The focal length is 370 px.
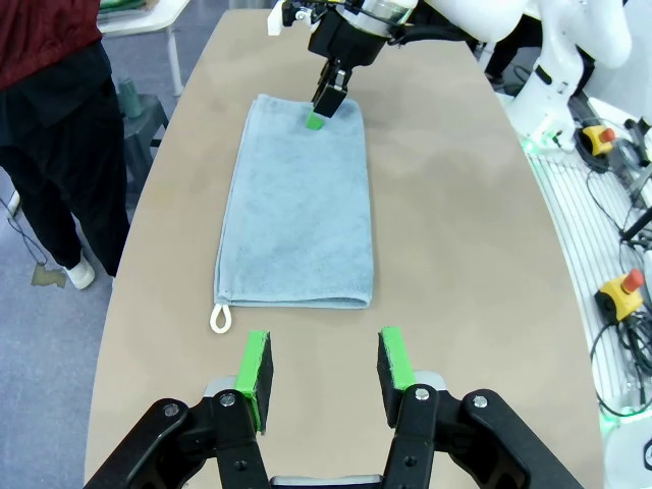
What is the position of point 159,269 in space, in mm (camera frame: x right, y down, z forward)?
(-187, 20, 393)

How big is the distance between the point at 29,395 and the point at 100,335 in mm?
412

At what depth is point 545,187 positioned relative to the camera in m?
0.740

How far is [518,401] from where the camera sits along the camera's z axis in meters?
0.356

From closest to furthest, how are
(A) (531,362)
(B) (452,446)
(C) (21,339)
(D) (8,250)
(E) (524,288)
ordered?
1. (B) (452,446)
2. (A) (531,362)
3. (E) (524,288)
4. (C) (21,339)
5. (D) (8,250)

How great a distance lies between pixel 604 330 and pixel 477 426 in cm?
71.0

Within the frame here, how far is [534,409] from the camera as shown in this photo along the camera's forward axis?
0.352 metres

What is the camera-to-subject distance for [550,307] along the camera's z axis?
1.390 ft

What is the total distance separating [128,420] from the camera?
304mm

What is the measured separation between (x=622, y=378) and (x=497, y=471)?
2.357 ft

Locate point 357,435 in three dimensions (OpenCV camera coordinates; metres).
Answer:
(0.032, 0.178, 0.327)

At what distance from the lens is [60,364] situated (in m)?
1.090

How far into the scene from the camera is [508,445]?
75 millimetres

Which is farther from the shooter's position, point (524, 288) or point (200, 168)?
point (200, 168)

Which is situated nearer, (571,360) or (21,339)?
(571,360)

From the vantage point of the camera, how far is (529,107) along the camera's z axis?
2.503ft

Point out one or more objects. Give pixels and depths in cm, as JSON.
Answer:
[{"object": "towel", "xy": [301, 204], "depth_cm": 45.7}]

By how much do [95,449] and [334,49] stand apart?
53.0cm
